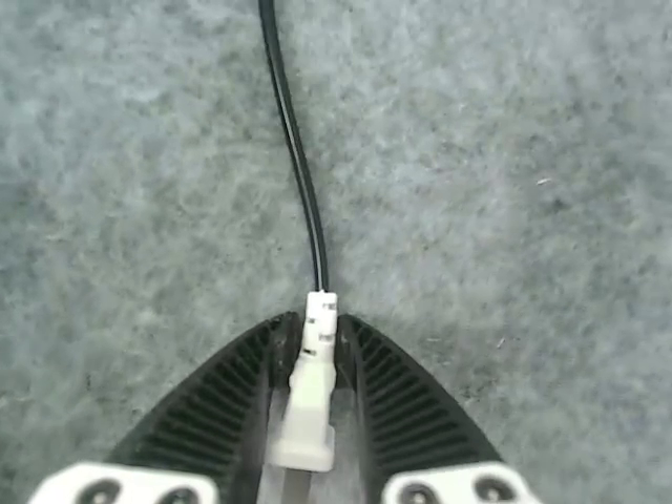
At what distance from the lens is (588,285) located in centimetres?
12.5

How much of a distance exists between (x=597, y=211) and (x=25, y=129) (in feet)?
0.458

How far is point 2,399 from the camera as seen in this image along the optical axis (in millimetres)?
115

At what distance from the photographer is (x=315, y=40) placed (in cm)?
11.1

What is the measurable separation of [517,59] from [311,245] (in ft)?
0.221

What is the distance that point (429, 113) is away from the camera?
0.379 feet

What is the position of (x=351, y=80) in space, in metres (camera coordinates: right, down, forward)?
(0.001, -0.041, 0.113)

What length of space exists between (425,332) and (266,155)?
0.196 ft

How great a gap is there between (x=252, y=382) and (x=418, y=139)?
68 mm

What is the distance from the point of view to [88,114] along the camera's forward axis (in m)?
0.108

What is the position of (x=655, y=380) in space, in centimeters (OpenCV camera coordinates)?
(8.5, 3.5, 13.1)

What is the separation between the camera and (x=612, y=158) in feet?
0.399

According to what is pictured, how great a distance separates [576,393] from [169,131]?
4.89 inches

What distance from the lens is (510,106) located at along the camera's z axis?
117 millimetres

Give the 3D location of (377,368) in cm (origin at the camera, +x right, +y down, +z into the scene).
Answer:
(0.7, 2.6, 10.8)

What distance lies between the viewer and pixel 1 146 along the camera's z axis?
0.107m

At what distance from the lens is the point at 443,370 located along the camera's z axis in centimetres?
12.5

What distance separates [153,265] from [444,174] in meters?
0.074
